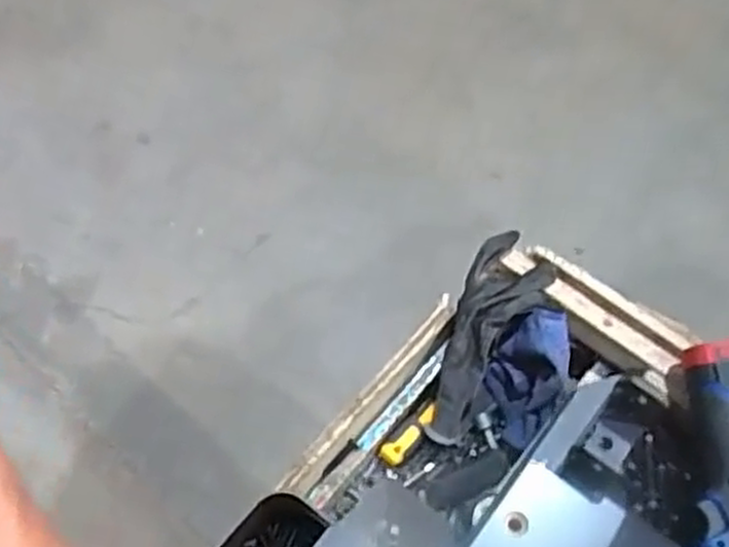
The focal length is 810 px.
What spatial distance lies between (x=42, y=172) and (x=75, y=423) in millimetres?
526

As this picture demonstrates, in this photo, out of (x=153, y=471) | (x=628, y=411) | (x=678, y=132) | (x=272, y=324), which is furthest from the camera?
(x=678, y=132)

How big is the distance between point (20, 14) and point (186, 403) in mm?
901

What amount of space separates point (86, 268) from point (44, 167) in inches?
8.98

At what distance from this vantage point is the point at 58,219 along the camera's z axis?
1.489 metres

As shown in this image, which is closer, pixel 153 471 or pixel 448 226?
pixel 153 471

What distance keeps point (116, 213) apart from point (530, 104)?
85.6 cm

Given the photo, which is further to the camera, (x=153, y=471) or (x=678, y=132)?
(x=678, y=132)

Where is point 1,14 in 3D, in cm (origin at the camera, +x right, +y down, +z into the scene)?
(-73.5, -52.4, 161.0)

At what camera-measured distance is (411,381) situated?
69.3cm

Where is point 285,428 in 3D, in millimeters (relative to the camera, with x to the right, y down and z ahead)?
(-123, 239, 1245)

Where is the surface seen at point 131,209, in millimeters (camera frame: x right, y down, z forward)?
(-437, -120, 1498)

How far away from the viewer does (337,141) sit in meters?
1.634

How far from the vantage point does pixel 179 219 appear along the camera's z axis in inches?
58.50

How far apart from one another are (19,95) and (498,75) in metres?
0.971

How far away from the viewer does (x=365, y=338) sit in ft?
4.792

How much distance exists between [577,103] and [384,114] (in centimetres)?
39.7

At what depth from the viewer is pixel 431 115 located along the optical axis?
166.6 cm

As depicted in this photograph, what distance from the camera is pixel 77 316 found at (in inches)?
52.77

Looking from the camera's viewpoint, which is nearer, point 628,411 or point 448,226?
point 628,411

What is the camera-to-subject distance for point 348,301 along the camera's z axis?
1.469 metres

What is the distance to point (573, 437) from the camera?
0.347 meters

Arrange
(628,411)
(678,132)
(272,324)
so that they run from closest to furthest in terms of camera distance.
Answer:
(628,411)
(272,324)
(678,132)
